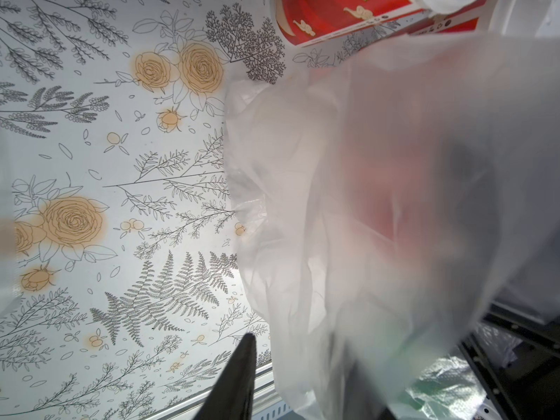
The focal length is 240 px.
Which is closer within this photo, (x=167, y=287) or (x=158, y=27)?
(x=158, y=27)

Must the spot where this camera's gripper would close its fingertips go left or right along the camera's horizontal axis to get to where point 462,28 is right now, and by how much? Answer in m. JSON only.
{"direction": "right", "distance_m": 0.132}

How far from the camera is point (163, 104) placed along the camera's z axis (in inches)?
8.70

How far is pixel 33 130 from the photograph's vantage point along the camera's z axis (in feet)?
0.62

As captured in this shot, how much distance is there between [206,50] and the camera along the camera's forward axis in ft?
0.73

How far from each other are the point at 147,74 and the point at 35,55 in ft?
0.23

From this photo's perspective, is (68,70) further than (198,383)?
No

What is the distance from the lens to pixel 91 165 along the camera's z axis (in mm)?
210

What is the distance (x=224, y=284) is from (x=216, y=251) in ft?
0.15

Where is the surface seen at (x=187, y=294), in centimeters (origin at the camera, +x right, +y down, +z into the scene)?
(-10.9, 9.4, 28.4)

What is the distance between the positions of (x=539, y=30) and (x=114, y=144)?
322 millimetres

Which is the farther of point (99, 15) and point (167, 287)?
point (167, 287)

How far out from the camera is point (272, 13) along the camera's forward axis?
9.48 inches

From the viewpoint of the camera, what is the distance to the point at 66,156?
0.662 feet

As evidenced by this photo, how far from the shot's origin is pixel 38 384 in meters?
0.24

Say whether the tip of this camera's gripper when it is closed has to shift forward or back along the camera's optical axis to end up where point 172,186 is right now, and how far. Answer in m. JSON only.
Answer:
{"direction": "forward", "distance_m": 0.148}

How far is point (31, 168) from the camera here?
0.19 m

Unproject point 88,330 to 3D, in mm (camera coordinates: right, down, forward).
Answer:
(-193, 114, 246)

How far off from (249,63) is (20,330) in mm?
316

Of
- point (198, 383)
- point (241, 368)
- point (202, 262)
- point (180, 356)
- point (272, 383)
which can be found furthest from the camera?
point (272, 383)

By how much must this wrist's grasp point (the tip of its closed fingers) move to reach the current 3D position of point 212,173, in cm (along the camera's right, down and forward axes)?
(-7.6, -8.7, 16.2)

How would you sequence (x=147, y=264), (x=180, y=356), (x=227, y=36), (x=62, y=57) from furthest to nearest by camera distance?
(x=180, y=356)
(x=147, y=264)
(x=227, y=36)
(x=62, y=57)

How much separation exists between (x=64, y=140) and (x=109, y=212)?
64 mm

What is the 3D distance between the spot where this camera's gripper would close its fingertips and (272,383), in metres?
0.37

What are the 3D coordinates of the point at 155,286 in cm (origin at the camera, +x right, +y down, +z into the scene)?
(-13.5, 7.8, 26.4)

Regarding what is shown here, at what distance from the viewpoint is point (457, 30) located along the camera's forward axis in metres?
0.17

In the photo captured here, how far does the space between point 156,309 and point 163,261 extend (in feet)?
0.18
